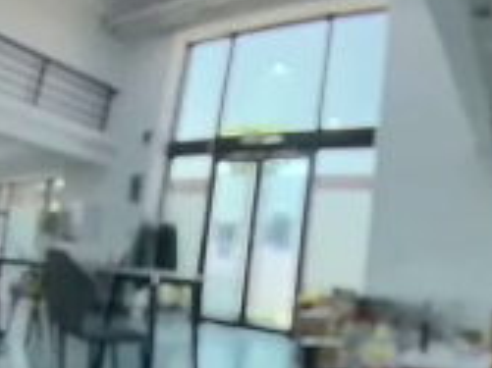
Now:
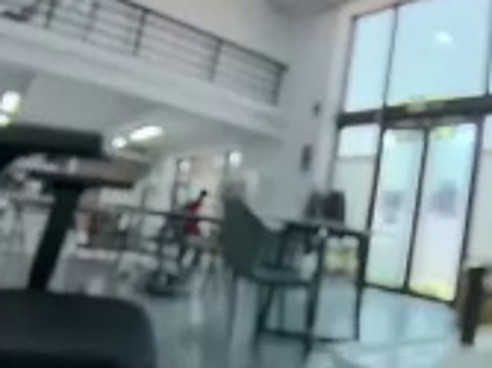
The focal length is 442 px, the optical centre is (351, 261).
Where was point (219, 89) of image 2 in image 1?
[44, 114]
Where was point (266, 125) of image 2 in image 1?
[93, 152]
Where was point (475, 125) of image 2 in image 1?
[308, 158]
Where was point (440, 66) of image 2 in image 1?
[275, 98]
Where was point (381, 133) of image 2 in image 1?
[214, 164]
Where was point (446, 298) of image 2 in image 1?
[283, 330]
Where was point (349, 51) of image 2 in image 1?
[182, 78]
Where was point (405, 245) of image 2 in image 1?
[239, 278]
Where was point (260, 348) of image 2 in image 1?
out of view
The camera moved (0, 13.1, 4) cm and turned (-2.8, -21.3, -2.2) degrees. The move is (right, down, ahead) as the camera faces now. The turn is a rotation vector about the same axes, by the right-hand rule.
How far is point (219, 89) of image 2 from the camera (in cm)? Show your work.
Same point in image 1: (44, 114)
Lens distortion: too large to triangulate
Depth ≈ 619.3 cm
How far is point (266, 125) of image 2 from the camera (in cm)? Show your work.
Same point in image 1: (93, 152)
Lens distortion: too large to triangulate
Depth ≈ 678.8 cm
